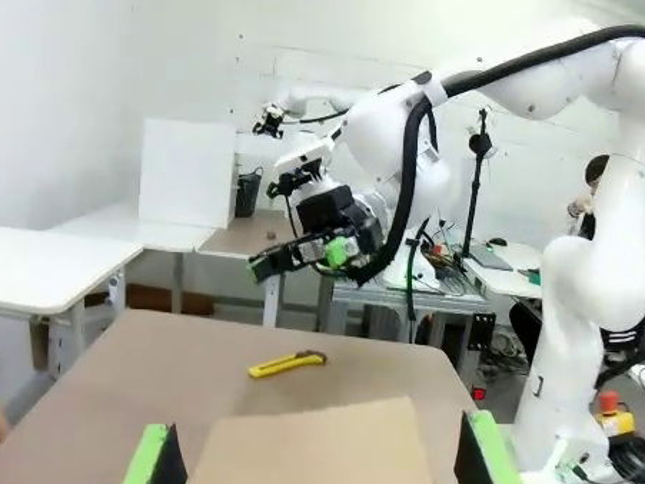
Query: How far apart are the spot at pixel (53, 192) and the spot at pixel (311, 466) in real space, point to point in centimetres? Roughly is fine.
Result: 225 centimeters.
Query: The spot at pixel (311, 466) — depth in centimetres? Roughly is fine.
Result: 40 centimeters.
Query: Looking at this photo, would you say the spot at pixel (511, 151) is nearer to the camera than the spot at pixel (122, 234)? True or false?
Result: False.
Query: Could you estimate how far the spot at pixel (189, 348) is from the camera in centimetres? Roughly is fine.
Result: 79 centimeters.
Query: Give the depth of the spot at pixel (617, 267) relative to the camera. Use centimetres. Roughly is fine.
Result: 64 centimeters.
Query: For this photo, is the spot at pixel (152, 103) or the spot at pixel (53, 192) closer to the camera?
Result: The spot at pixel (53, 192).
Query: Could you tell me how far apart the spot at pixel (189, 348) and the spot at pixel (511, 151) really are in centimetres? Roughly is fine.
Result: 296 centimeters.
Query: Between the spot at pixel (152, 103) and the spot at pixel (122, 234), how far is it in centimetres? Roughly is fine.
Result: 147 centimeters.
